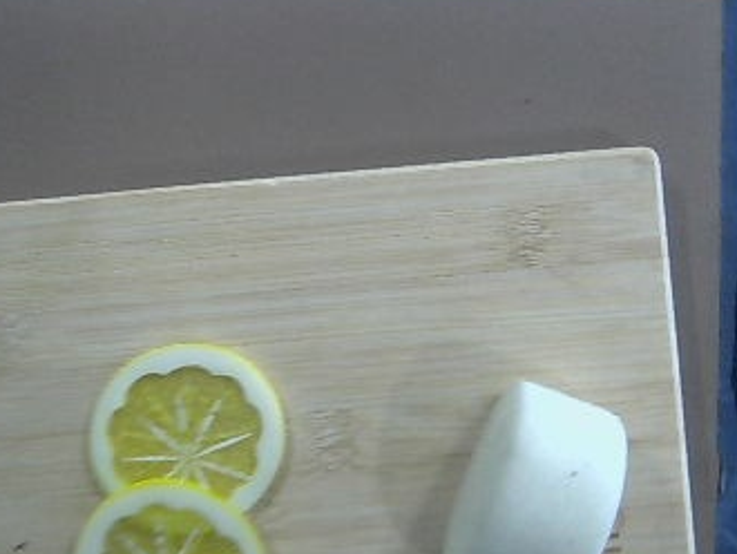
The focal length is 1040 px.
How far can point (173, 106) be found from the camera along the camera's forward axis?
33.5 cm

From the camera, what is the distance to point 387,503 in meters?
0.323

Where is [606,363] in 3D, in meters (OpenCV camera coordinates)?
(0.072, 0.026, 0.325)

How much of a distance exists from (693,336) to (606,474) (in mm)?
75

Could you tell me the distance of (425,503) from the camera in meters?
0.323

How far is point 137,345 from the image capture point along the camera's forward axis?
32.1cm

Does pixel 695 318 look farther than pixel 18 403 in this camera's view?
Yes

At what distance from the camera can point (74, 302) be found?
1.052 ft

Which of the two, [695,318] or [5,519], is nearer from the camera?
[5,519]

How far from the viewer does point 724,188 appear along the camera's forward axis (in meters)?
0.341

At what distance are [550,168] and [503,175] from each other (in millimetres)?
14

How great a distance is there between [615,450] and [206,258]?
5.21 inches

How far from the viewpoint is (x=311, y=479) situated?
0.322m

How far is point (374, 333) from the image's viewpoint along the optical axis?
0.323 m

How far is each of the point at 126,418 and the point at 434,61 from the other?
0.493 feet

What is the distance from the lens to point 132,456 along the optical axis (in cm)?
31.7

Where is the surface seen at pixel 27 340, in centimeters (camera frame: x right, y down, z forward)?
(-10.7, 2.0, 32.0)

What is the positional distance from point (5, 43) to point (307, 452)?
0.166 metres

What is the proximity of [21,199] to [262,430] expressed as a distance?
10.9 cm

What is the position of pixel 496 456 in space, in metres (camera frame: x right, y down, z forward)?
(0.035, 0.049, 0.290)
